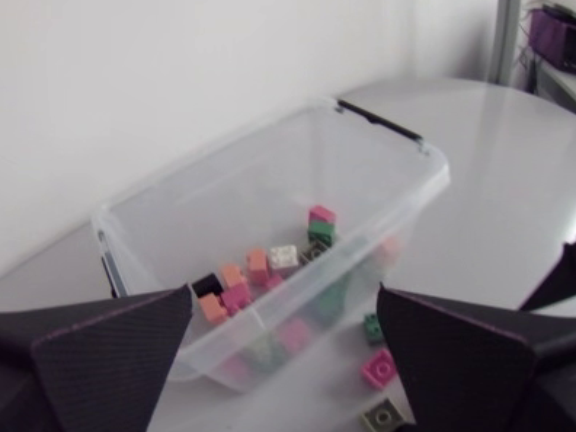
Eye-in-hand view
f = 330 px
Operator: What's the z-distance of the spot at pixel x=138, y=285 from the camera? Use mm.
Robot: Around 266 mm.
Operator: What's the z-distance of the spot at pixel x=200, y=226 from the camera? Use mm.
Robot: Around 347 mm.
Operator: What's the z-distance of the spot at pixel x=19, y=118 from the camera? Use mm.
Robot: Around 365 mm.
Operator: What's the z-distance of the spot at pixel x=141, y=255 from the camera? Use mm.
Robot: Around 312 mm.
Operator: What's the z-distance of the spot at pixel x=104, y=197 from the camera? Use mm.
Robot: Around 535 mm.
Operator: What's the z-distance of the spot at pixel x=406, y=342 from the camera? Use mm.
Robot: Around 81 mm.
